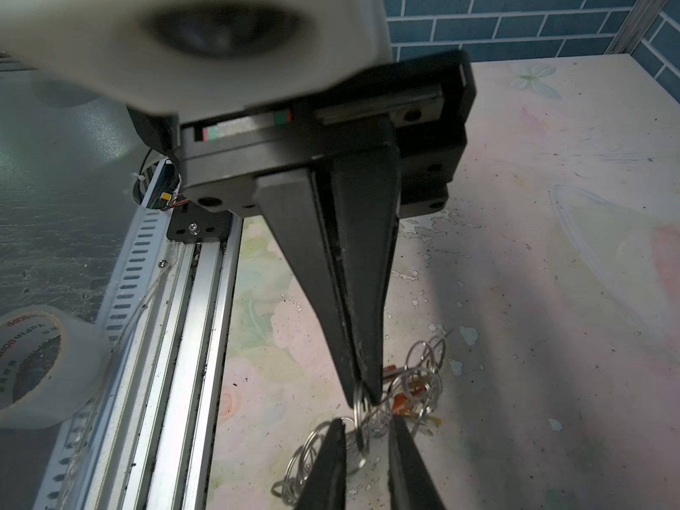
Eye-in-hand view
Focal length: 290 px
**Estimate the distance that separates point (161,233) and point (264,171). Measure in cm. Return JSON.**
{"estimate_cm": 35.0}

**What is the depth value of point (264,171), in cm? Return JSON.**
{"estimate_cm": 8.7}

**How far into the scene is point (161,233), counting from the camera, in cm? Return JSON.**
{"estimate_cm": 37.7}

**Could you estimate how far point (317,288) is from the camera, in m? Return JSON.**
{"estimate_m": 0.085}

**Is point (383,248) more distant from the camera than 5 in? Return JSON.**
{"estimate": false}

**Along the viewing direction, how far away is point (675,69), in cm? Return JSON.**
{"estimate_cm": 47.7}

